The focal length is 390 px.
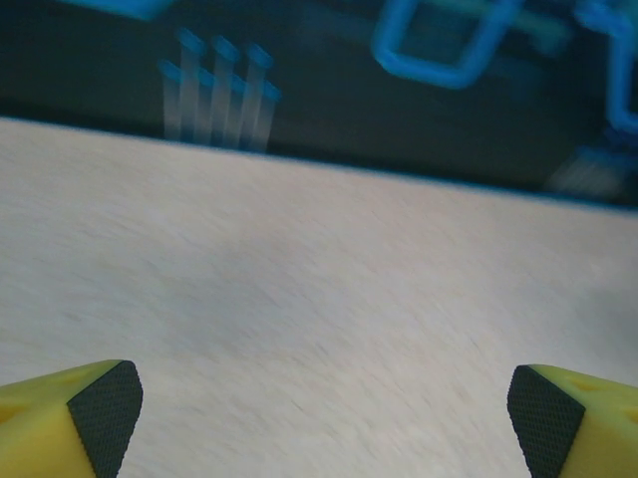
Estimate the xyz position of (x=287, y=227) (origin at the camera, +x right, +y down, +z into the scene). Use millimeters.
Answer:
(-36, -13, 449)

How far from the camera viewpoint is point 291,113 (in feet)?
1.650

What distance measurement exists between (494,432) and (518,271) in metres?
0.231

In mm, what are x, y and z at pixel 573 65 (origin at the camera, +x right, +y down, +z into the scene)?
(329, -224, 495)

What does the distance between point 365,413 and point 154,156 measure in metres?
0.371

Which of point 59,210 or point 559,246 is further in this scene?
point 559,246

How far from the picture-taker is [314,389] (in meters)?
0.334

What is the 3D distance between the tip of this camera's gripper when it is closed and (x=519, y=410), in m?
0.045

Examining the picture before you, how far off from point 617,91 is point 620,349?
0.349m

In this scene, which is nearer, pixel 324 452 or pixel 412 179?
pixel 324 452

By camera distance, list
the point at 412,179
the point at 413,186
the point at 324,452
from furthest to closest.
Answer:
1. the point at 412,179
2. the point at 413,186
3. the point at 324,452

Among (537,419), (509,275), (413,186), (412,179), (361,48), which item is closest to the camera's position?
(537,419)

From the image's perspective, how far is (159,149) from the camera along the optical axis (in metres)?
0.477

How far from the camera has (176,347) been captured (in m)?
0.326

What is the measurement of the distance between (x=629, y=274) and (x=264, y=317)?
559 millimetres

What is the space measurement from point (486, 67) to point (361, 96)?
0.528ft

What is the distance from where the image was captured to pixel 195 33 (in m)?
0.418

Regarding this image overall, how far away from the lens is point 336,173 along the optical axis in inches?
21.26

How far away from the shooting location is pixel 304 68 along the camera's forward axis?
460 mm

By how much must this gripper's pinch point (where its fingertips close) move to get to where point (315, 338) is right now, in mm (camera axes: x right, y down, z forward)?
(-4, 60, 273)

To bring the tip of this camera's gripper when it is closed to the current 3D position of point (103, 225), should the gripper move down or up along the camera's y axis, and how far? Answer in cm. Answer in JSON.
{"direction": "up", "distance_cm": 4.7}

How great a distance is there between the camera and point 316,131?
52.9 cm

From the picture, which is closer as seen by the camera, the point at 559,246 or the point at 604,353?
the point at 604,353

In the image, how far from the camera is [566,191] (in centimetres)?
67.9

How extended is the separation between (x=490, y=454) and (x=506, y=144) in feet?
1.427

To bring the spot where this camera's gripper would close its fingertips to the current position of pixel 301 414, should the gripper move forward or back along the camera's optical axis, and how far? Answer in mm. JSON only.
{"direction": "forward", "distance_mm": 224}

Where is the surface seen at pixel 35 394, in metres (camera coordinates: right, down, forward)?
(-0.052, 0.029, 0.071)
